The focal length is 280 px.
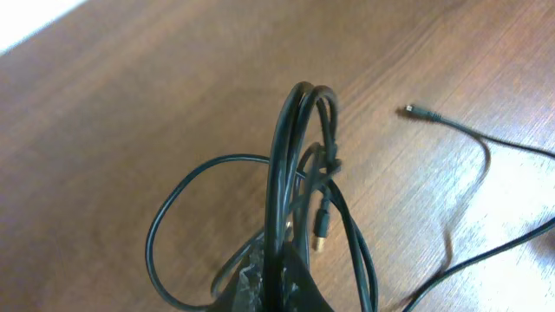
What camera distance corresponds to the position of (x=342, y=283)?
11.53 inches

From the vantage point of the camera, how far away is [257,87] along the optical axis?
14.72 inches

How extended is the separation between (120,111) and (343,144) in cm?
28.7

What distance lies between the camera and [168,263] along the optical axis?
11.79 inches

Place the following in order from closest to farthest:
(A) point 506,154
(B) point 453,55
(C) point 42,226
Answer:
(C) point 42,226
(A) point 506,154
(B) point 453,55

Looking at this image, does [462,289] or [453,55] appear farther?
[453,55]

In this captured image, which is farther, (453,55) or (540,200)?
(453,55)

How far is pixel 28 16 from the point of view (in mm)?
387

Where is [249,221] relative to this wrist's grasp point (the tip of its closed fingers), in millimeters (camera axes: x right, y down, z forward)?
(-31, 38, 219)

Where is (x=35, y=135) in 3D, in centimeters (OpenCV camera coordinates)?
(-30.4, -2.7, 35.0)

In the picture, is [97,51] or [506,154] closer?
[506,154]

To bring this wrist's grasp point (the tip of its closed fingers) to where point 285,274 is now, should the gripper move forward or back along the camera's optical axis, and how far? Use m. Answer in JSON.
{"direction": "back", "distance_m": 0.025}

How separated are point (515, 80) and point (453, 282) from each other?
0.940 ft

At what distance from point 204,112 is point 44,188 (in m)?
0.206

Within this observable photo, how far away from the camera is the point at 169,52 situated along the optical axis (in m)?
0.393

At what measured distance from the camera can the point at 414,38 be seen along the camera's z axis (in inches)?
15.81

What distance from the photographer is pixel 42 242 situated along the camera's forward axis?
1.006 feet

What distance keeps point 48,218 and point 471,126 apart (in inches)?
20.39

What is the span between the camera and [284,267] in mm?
75

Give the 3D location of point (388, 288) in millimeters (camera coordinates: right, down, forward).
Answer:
(115, 137, 291)

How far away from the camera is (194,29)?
1.335 feet

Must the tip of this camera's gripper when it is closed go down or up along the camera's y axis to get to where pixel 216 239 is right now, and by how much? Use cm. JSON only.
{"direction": "down", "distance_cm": 5.7}

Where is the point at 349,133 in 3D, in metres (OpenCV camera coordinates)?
(0.089, -0.030, 0.351)

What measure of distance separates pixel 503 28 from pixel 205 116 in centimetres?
44.8

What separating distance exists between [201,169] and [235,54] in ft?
0.562

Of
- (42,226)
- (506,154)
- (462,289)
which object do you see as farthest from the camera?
(506,154)

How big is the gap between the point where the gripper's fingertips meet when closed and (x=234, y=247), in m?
0.224
